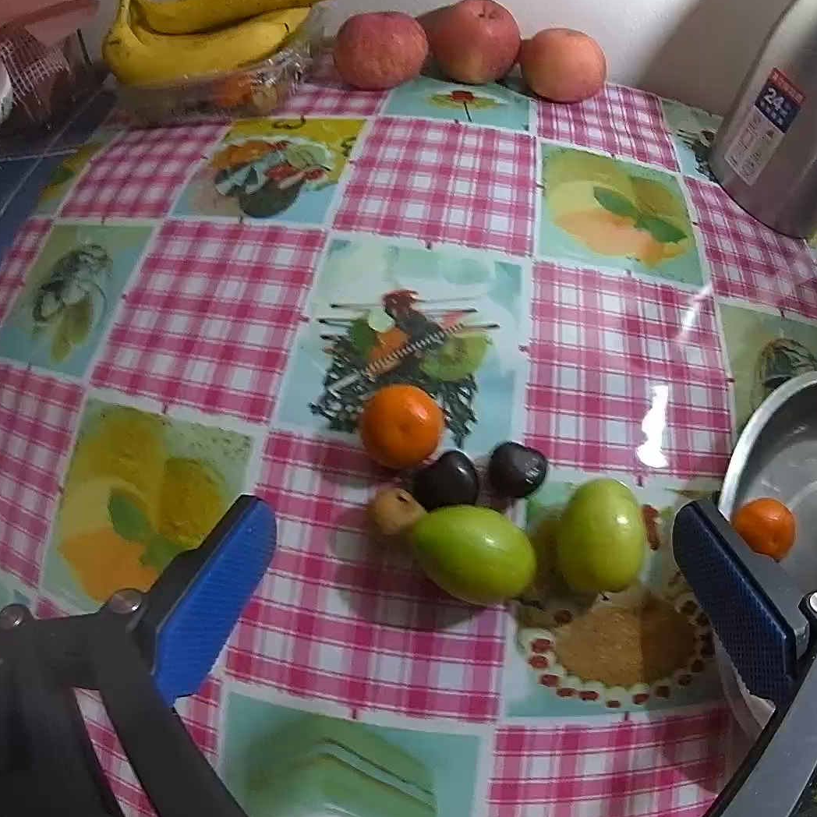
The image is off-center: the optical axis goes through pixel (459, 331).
In the camera's frame, with x right, y down, z forward, what is the (x, y, z) position of the tangerine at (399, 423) in meters?
(-0.029, 0.026, 0.191)
